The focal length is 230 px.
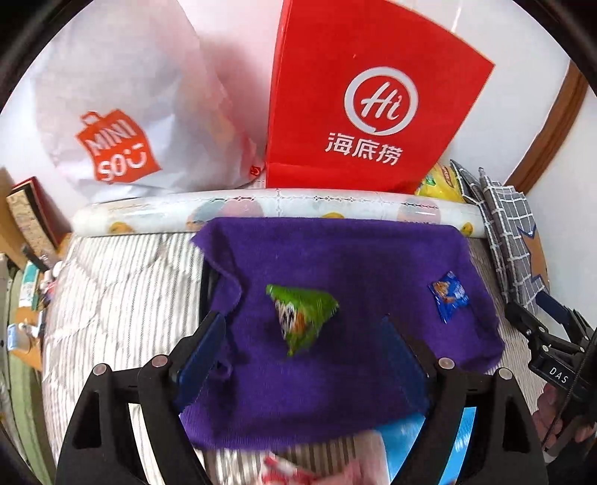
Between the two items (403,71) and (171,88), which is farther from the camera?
(403,71)

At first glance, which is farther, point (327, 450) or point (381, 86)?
point (381, 86)

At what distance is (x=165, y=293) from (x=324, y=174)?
0.234 m

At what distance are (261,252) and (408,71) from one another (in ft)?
0.826

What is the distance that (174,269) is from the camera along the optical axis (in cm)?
22.1

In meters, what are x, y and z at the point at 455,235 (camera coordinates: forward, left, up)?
(0.286, -0.225, 0.028)

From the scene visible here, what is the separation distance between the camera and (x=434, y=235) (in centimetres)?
28.6

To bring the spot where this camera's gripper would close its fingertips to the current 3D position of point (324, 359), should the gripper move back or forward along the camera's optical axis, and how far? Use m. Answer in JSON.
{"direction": "forward", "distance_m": 0.066}

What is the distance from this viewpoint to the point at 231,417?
14.2 centimetres

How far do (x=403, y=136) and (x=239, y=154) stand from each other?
0.203 m

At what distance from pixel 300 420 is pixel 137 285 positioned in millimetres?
211

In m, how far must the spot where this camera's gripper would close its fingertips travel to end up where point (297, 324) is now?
0.039

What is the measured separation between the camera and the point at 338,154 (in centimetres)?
25.6

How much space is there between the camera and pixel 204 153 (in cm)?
20.8

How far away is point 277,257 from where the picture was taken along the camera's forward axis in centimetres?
24.6

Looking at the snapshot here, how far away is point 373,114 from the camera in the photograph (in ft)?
0.685

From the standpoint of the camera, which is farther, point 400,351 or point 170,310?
point 170,310

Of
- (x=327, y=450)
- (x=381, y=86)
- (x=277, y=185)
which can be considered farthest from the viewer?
(x=277, y=185)

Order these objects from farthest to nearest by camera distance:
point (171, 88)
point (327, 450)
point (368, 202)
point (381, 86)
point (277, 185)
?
1. point (277, 185)
2. point (368, 202)
3. point (381, 86)
4. point (327, 450)
5. point (171, 88)

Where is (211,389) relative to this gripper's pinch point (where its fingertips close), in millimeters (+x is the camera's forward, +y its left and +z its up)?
(8, 67, -64)

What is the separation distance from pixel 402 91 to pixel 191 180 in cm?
24.6

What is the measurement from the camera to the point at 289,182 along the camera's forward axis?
286 mm

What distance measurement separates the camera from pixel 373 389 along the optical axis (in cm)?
18.6

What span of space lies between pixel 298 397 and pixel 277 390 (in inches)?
0.78

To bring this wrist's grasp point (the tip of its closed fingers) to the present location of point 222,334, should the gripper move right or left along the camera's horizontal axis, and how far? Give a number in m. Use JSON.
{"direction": "left", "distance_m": 0.039}

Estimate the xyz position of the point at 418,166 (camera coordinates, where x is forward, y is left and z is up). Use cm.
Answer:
(26.9, -15.8, 12.0)

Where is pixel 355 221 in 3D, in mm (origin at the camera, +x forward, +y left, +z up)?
(256, -60, 37)
